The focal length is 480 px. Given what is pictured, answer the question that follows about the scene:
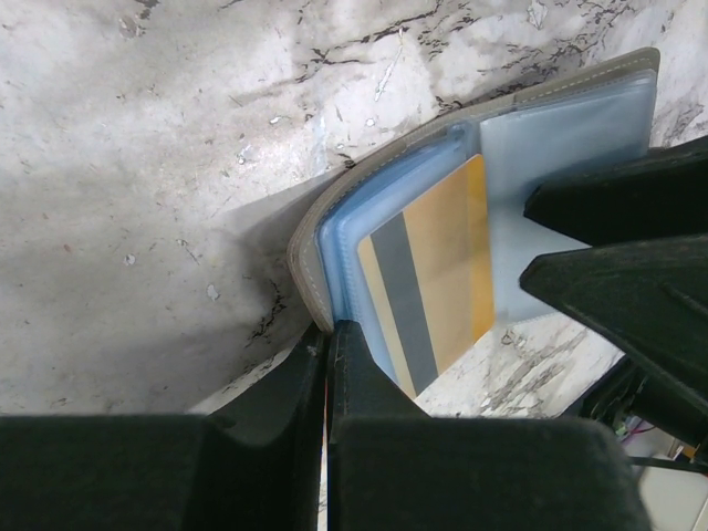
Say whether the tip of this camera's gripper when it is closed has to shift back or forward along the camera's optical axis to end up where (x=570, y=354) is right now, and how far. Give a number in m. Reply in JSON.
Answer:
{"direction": "forward", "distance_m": 0.173}

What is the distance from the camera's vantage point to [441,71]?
14.7 cm

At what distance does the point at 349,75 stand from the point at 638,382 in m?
0.431

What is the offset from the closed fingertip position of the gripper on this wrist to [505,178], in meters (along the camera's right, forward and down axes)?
(0.059, 0.017, -0.050)

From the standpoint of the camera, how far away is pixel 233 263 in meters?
0.127

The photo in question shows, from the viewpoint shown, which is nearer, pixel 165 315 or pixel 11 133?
pixel 11 133

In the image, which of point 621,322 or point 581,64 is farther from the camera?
point 581,64

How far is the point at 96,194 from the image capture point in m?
0.099

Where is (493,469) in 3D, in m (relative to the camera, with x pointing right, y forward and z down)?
(0.009, 0.032, 0.014)

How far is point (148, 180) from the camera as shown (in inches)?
4.13

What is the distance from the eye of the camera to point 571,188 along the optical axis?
0.535 ft

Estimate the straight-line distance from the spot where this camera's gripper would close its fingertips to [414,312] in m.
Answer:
0.030

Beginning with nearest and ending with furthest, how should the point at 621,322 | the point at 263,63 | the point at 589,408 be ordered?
1. the point at 263,63
2. the point at 621,322
3. the point at 589,408

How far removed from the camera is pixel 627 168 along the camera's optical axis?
15.7 centimetres

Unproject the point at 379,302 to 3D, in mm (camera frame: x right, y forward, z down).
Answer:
(8, 147, 11)

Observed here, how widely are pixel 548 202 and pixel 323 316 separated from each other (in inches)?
3.56

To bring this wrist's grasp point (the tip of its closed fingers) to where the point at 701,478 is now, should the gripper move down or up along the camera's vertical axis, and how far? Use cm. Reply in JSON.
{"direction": "down", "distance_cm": 28.2}

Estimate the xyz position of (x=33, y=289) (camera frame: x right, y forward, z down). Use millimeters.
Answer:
(-66, 99, 5)

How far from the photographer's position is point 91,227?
101mm

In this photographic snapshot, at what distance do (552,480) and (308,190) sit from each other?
111 mm

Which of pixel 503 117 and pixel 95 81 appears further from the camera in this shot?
pixel 503 117

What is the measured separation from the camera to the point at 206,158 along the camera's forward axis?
11.1 cm

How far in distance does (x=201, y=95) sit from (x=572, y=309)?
0.378ft

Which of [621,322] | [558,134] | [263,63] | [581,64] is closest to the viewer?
[263,63]

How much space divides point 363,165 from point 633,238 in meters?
0.101

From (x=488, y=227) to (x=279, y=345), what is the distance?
3.39 inches

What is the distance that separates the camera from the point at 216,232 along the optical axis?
0.394ft
